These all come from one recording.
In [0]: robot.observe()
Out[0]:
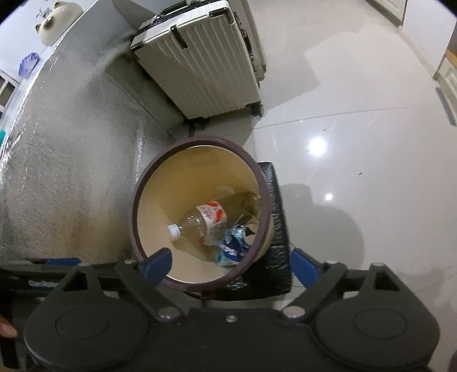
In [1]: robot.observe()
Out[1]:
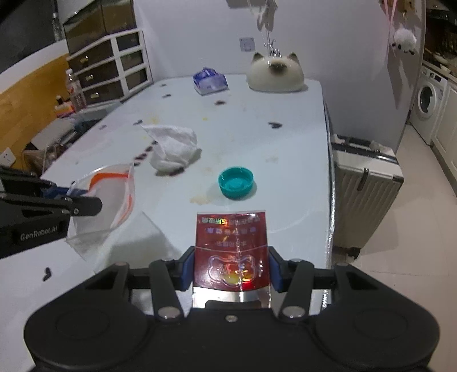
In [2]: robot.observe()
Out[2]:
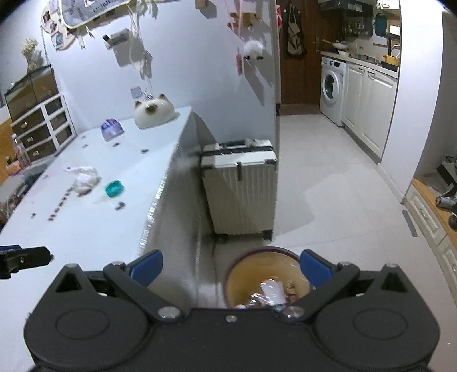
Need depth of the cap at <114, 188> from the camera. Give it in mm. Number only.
499
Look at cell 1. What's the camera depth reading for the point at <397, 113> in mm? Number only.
606
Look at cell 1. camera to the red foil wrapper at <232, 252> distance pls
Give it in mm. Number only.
129
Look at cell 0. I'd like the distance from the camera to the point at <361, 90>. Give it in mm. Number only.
785
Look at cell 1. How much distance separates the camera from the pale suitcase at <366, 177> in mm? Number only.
628
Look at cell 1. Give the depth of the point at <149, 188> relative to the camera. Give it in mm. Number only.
326
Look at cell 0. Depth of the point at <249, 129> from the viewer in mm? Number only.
904
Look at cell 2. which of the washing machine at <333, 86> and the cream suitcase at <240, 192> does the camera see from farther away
washing machine
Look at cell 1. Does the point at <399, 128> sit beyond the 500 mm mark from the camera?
Yep.
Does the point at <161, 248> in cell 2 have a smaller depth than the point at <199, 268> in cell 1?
Nope.
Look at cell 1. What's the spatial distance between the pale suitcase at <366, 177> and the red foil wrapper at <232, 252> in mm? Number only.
686
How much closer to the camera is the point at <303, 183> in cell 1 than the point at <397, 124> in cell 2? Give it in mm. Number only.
911
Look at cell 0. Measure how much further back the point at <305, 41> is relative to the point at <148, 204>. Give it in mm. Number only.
558
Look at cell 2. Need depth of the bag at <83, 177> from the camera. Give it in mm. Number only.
503
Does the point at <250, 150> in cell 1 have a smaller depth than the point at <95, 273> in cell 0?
Nope.
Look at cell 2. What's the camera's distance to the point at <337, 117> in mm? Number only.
2287
